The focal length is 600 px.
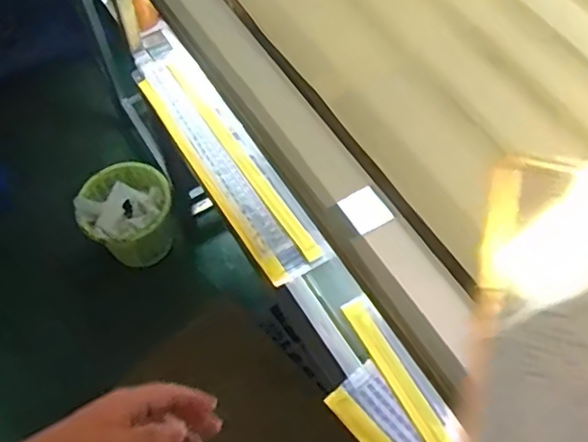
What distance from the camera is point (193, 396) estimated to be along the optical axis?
1.743 ft

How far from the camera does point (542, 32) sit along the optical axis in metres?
0.755

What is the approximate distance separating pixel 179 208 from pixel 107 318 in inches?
16.65

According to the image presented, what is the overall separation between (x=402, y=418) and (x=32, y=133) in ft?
4.545

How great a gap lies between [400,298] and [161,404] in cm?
27.6

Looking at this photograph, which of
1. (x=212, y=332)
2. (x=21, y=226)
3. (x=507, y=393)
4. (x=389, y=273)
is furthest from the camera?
(x=21, y=226)

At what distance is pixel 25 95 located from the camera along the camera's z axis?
1.680 m

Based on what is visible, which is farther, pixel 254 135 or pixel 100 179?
pixel 100 179

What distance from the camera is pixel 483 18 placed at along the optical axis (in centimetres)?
76.6

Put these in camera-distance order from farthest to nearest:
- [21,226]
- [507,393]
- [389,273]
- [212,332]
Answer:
[21,226]
[212,332]
[389,273]
[507,393]

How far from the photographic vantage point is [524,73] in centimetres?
79.0

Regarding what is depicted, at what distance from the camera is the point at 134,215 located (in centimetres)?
153.1

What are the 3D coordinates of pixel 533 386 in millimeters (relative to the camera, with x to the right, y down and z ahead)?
(155, 107, 389)

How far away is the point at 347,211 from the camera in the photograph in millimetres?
677

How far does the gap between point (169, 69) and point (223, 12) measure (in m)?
0.302

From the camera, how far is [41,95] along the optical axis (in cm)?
169.2

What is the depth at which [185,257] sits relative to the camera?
1740 millimetres

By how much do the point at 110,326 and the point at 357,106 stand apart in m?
1.281

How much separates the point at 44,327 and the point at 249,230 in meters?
1.020

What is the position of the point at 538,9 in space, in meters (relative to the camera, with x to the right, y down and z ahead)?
(0.300, -0.260, 0.741)

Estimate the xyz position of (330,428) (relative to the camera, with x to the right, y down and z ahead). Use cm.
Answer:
(8.8, 49.1, 143.0)

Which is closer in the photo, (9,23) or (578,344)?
(578,344)

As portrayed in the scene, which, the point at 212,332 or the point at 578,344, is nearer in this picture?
the point at 578,344
